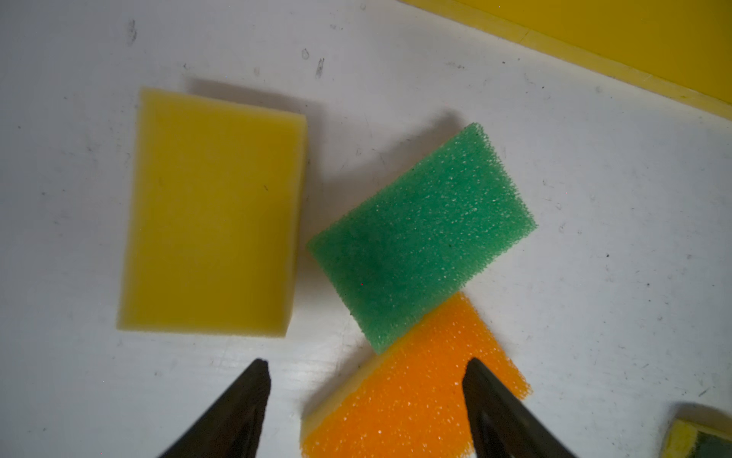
how far the yellow block near column 219, row 167 from the green sponge near column 402, row 252
[A] 195mm
[B] 96mm
[B]
How wide does the hand have to open to take the green sponge near column 402, row 252?
[A] 66mm
[B] 111mm
[A]
The green sponge near column 402, row 252 or the yellow block near column 219, row 167: which one is farther away from the camera?
[A] the green sponge
[B] the yellow block
[A]
Need the green sponge near column 402, row 252's length.
[A] 112mm
[B] 287mm
[C] 179mm
[A]
